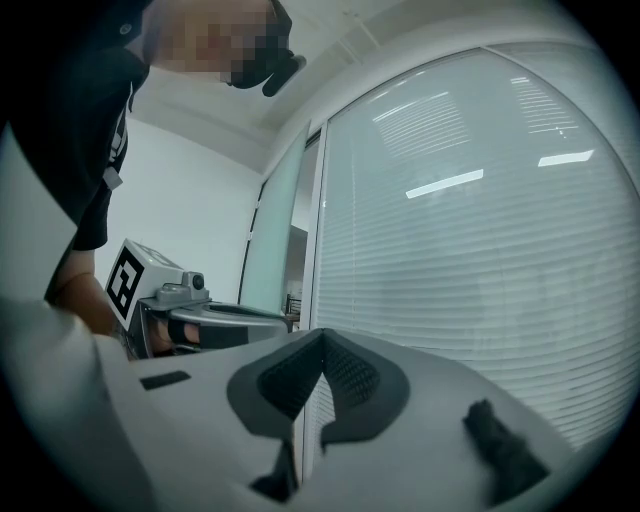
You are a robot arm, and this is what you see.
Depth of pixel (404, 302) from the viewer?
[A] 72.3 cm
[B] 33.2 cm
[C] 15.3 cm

B

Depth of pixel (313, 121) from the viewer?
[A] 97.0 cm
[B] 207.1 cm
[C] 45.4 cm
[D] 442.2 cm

A

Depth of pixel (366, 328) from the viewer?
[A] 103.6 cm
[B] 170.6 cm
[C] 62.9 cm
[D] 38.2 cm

D

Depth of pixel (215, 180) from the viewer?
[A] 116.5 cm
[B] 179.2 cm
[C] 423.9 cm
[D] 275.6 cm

A

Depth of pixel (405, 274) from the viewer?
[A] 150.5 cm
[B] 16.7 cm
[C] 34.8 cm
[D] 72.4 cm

C

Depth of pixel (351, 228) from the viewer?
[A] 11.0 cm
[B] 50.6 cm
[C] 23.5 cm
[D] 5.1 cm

B

